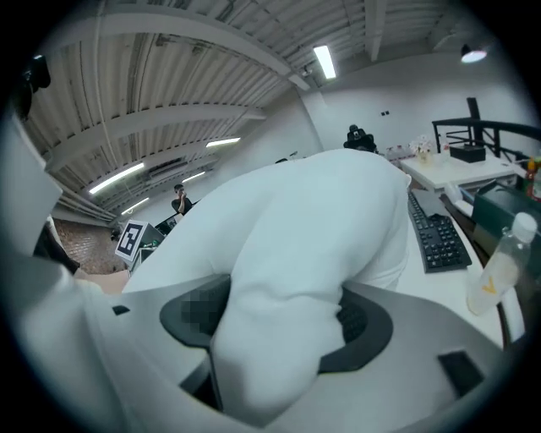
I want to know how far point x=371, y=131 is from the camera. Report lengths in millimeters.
around 2456mm
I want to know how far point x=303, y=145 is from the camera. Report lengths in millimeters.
around 3711mm
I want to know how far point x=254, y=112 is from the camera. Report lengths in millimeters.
around 3223mm
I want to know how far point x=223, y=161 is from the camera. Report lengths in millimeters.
around 5665mm
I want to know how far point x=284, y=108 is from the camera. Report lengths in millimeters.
around 3268mm
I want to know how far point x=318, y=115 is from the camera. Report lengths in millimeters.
around 2818mm
